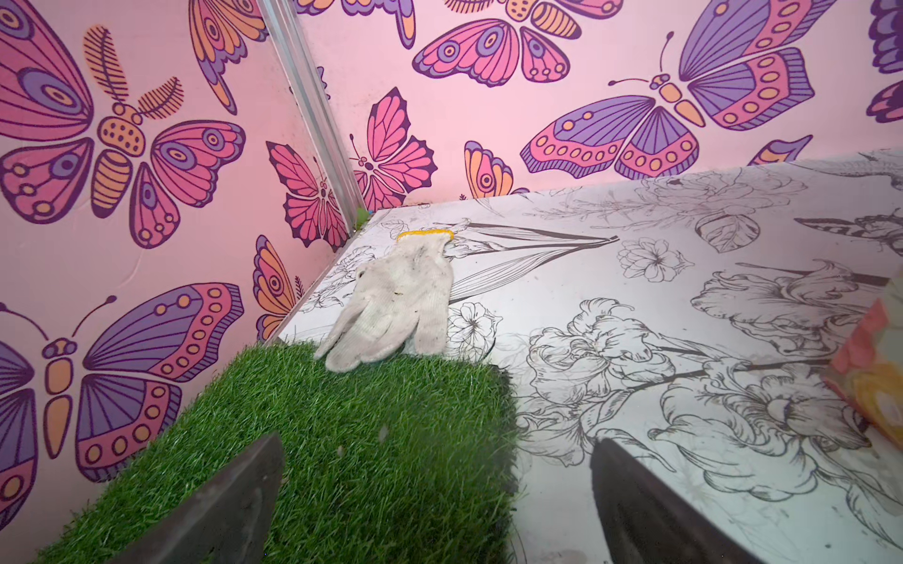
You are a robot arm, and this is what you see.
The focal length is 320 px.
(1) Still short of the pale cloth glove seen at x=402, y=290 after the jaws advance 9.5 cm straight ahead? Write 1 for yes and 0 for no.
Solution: 1
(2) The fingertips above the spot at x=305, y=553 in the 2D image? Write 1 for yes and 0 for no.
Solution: 1
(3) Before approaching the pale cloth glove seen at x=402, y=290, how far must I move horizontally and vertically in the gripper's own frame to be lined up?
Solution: left: 3.6 cm; down: 7.7 cm
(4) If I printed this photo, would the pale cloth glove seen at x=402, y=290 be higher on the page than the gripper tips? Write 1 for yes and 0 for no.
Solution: 1
